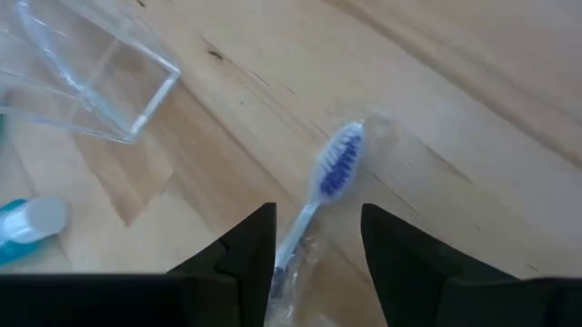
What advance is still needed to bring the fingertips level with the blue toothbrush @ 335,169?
1.5 cm.
